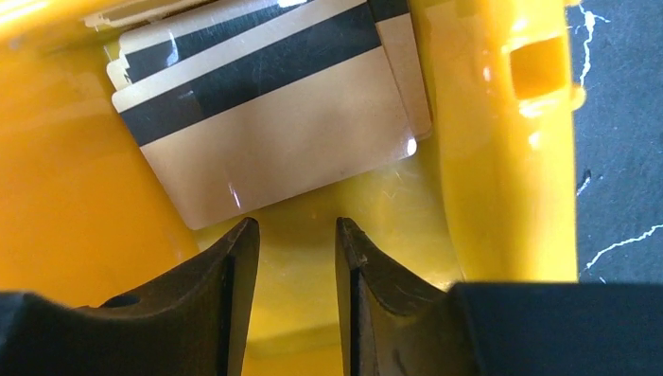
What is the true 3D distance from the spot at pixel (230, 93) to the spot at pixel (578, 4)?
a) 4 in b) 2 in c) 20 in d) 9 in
a
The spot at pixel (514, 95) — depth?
2 in
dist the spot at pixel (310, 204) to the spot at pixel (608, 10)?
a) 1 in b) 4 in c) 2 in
b
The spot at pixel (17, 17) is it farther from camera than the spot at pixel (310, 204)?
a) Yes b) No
b
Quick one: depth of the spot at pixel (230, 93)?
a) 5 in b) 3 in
a
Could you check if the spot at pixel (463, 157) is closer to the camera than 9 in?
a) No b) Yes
b
